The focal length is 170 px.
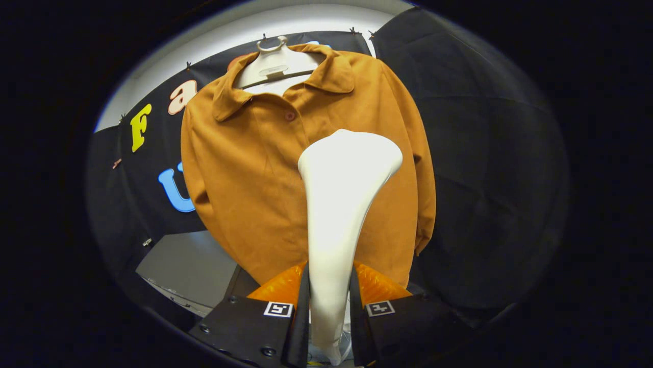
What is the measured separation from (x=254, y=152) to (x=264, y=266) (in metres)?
0.232

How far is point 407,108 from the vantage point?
0.842 ft

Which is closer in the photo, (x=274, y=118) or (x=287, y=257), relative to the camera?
(x=274, y=118)

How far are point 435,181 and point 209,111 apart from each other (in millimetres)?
821

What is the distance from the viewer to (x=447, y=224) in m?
0.589

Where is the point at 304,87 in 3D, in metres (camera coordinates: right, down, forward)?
(-0.038, -0.179, 0.206)

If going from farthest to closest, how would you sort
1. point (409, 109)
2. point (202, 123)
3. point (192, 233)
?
point (192, 233)
point (409, 109)
point (202, 123)

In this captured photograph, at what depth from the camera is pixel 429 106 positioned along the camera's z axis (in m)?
0.589

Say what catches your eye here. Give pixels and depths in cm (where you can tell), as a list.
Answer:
- white hanger (275, 64)
- brown shirt (255, 174): 23.8 cm

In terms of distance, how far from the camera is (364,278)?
0.104 m

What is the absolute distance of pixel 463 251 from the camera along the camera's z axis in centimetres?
49.4

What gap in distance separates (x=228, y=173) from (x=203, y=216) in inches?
4.48

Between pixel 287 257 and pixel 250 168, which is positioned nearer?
pixel 250 168

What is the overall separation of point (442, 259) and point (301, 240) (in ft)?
2.406

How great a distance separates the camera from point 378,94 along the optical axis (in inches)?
8.98

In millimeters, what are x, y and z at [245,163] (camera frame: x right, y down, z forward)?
(-129, -48, 232)

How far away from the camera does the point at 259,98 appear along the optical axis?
0.640 feet

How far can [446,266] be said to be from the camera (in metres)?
0.571
